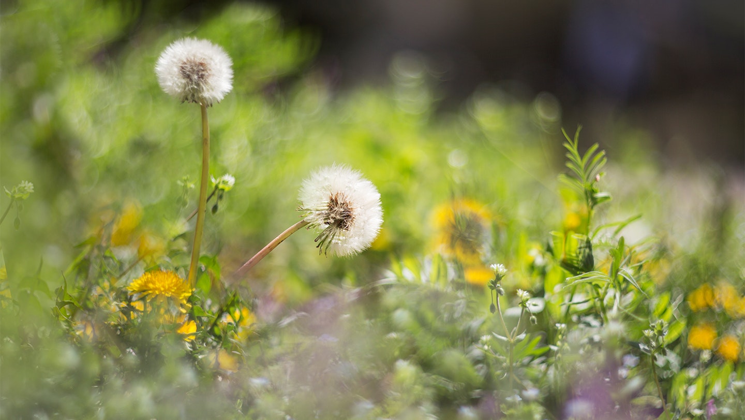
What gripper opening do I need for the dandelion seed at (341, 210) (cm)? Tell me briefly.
4.1 cm, roughly.
